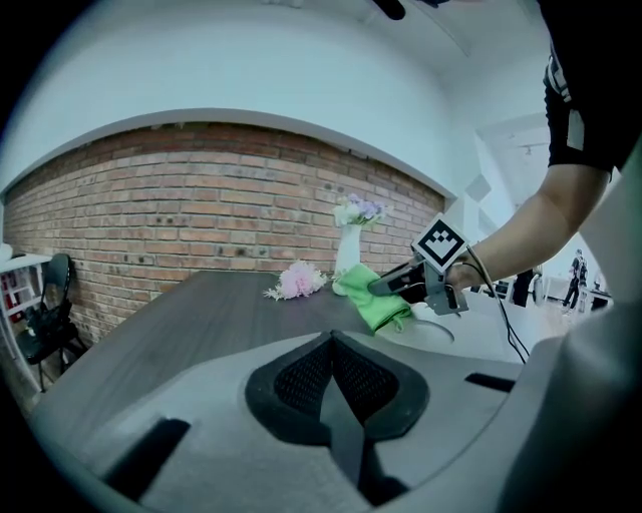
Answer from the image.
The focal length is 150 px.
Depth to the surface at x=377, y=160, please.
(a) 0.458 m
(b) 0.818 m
(b)

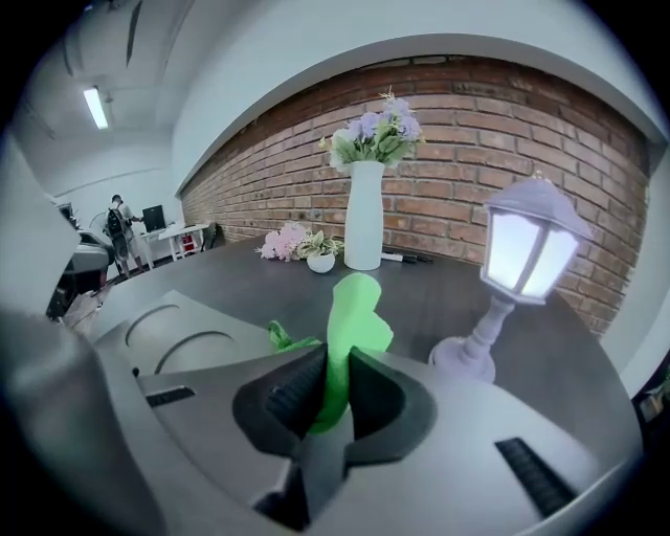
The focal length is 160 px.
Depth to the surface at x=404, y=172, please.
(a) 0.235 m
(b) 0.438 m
(b)

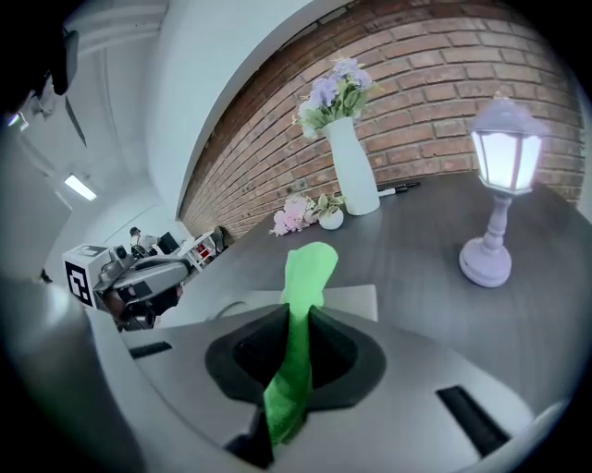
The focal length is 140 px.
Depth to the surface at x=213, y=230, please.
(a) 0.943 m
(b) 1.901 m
(b)

